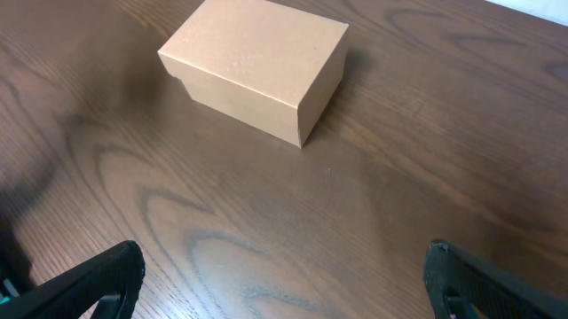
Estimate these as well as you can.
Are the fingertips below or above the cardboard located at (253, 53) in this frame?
Below.
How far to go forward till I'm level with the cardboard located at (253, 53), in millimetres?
281 mm.
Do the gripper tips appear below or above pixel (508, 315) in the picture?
Above.
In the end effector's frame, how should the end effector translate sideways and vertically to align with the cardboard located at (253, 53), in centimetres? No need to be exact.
3 cm to the left and 4 cm up.
